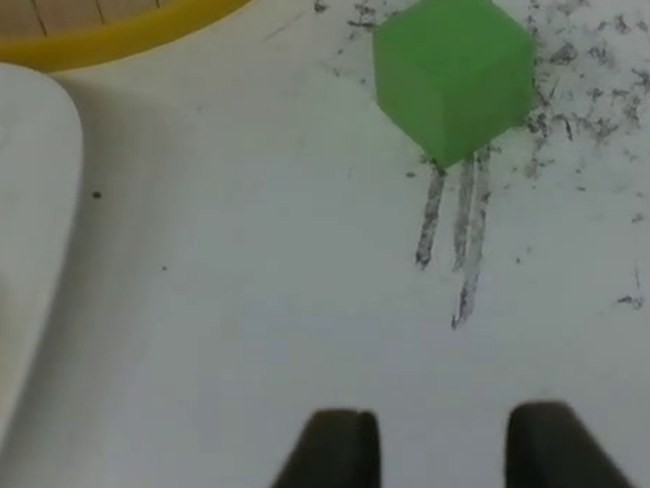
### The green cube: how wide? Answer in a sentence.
Side to side, the width of the green cube is about 4.9 centimeters.

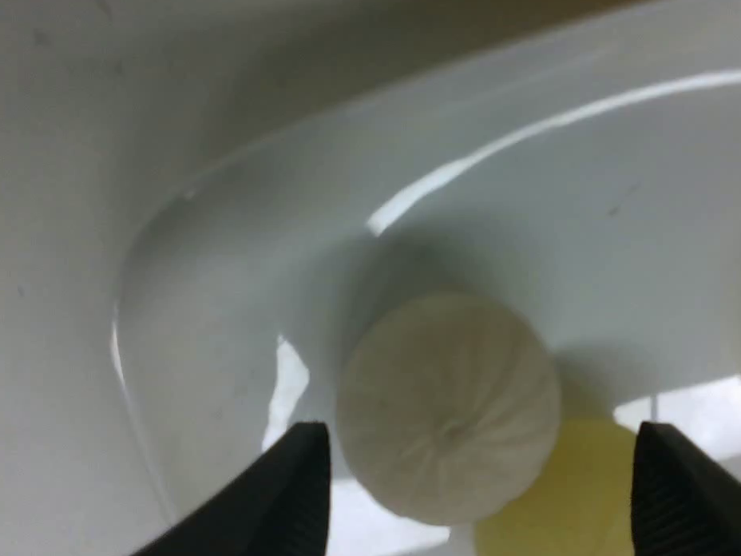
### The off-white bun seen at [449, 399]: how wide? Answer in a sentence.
Side to side, the width of the off-white bun seen at [449, 399] is about 4.9 centimeters.

